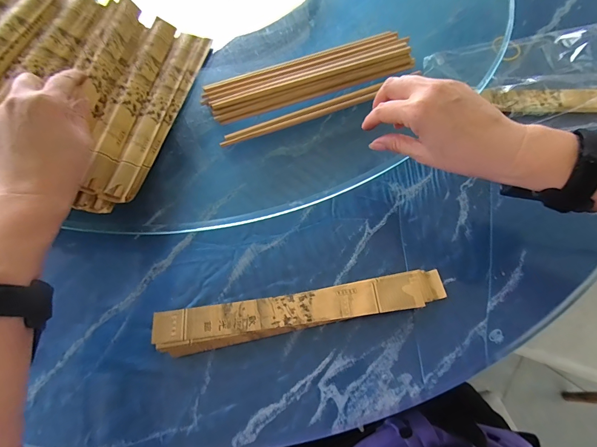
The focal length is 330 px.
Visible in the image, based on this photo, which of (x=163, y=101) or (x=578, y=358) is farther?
(x=578, y=358)

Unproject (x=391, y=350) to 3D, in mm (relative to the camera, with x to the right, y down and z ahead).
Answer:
(92, 125, 322)

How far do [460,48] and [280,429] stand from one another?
52.3 centimetres

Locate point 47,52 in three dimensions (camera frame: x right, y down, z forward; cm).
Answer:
(-27.5, -18.8, 38.4)

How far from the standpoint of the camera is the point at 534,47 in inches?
18.35

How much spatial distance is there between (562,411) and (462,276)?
0.907 m

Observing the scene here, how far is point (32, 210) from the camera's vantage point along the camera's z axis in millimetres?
265

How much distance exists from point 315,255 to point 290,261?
0.094 feet

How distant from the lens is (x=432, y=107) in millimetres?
268

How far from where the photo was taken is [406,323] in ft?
1.086

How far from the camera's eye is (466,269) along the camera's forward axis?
348 mm

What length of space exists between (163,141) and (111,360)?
24.2cm

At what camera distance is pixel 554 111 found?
414 mm

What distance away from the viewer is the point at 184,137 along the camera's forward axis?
0.416 meters

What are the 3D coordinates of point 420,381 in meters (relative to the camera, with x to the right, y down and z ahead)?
(0.115, 0.149, 0.308)

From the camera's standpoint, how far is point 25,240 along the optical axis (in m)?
0.259

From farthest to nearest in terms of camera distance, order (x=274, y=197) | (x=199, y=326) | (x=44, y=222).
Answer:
1. (x=274, y=197)
2. (x=199, y=326)
3. (x=44, y=222)

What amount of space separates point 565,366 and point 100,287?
2.466ft

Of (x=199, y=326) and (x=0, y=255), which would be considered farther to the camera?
(x=199, y=326)

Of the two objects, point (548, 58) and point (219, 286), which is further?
point (548, 58)

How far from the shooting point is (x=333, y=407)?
12.07 inches

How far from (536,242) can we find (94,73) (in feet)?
1.814

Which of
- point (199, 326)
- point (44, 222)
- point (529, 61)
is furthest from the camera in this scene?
point (529, 61)
